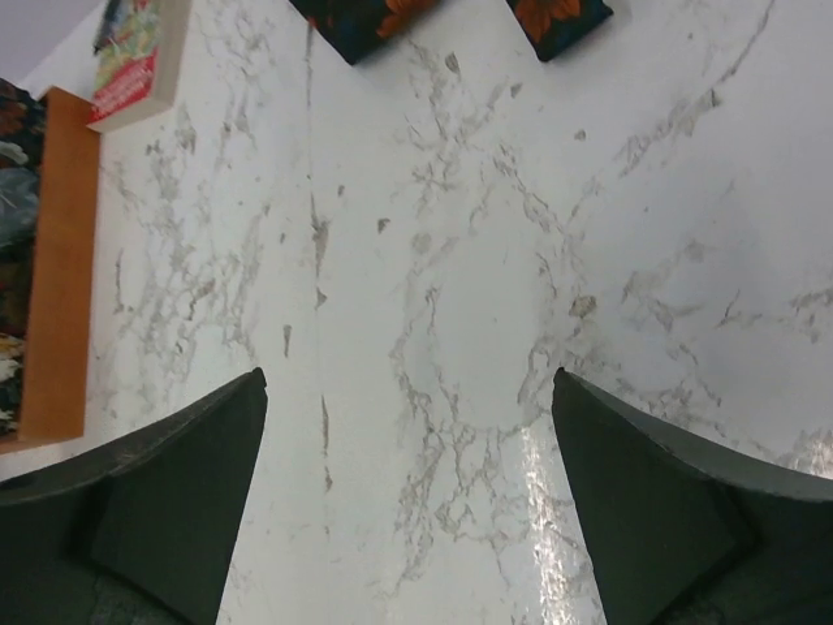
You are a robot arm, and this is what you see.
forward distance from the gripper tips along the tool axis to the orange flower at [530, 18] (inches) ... 7
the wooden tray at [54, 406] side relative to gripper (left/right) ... left
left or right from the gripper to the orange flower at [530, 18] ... right
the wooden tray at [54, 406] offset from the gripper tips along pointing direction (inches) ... 6
